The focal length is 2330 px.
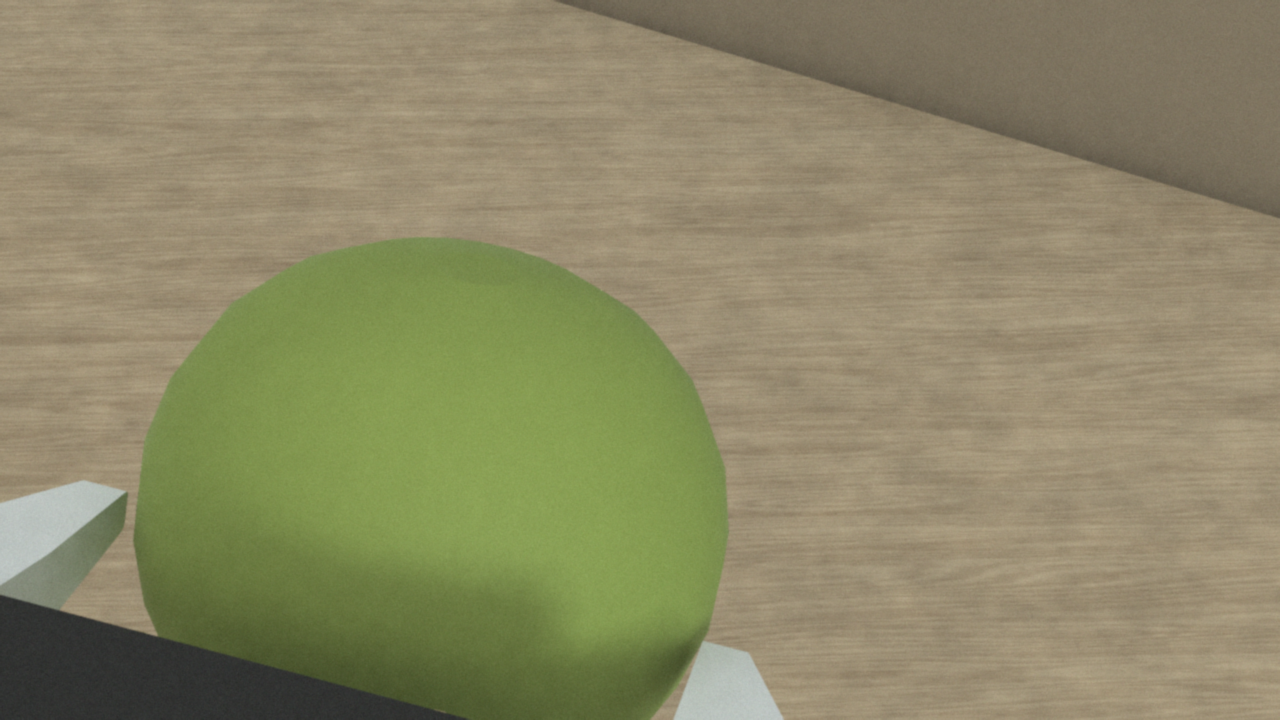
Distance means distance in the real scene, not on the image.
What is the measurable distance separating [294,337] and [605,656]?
0.182 feet

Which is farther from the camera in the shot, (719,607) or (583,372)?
(719,607)

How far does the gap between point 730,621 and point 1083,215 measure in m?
0.77

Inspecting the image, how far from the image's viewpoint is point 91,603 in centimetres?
195.7

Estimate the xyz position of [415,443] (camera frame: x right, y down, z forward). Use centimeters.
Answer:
(-2.7, 1.0, 27.9)

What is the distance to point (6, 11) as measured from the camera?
112.44 inches

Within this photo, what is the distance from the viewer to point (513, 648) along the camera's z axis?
0.28 metres

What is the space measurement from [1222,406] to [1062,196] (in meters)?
0.40

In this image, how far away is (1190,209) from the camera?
8.219 feet

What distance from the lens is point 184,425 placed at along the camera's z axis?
29.4 cm

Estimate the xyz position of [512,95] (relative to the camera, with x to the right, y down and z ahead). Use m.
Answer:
(-0.148, -0.306, 2.696)

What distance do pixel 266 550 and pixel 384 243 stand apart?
0.05 metres

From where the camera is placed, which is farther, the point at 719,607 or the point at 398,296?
the point at 719,607

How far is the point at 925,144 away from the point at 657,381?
7.704 feet

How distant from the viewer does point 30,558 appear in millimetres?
284

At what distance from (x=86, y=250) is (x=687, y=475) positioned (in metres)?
2.19

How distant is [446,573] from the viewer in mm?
278

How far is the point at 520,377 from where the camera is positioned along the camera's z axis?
0.29 metres

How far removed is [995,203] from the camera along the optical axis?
251.0 cm

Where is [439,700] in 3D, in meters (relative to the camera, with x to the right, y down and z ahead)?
(-0.024, 0.041, 0.282)
